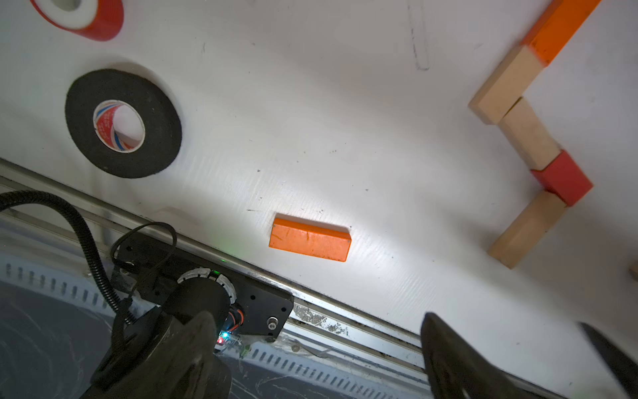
What does the orange leg block seen at (297, 237) measure across? [cm]
Answer:
3.1 centimetres or so.
Grasp planning: width of the beige block seen at (517, 71)? [cm]
Answer:
That'd be about 3.3 centimetres.
What's the span of the orange leg block seen at (297, 237) along its longest direction? [cm]
Answer:
8.6 centimetres, roughly.
Find the distance between the black tape roll seen at (98, 93) and the camera. [cm]
Answer:
Looks like 18.5 centimetres.
